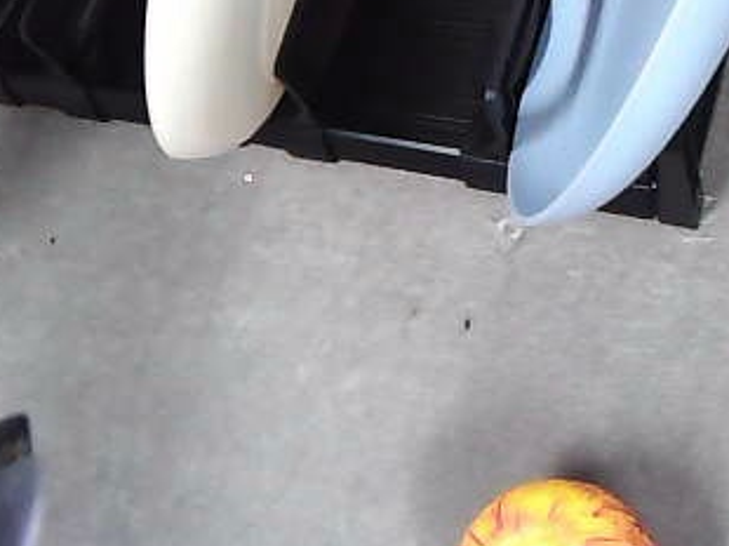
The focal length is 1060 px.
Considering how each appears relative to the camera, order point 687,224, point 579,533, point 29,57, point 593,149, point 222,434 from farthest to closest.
point 29,57 → point 222,434 → point 687,224 → point 579,533 → point 593,149

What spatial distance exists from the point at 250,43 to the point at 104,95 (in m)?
0.160

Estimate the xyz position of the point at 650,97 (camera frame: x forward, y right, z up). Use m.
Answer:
(0.275, 0.075, 0.046)

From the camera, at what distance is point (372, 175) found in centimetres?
47.6

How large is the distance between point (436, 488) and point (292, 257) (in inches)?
4.83

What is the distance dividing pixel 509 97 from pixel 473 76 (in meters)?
0.064

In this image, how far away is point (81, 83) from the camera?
507mm

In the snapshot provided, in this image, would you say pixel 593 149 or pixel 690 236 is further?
pixel 690 236

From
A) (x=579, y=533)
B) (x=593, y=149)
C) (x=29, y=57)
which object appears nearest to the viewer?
(x=593, y=149)

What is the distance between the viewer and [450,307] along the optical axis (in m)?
0.443

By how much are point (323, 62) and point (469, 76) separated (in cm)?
6.7

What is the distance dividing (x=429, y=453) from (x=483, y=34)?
188 mm

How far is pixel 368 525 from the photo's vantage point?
42.6 centimetres

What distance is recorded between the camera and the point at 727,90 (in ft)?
1.410

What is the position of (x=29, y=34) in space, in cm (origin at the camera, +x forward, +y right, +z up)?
(47.2, -14.7, 10.5)

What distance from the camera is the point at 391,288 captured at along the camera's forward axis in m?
0.455

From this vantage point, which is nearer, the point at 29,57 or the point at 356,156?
the point at 356,156

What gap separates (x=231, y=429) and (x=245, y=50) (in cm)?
17.0

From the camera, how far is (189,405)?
0.468 meters

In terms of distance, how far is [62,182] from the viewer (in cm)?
53.0

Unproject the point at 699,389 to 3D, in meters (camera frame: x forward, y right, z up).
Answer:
(0.398, 0.127, -0.044)

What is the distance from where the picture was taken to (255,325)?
47.0 cm

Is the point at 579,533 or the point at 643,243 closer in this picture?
the point at 579,533
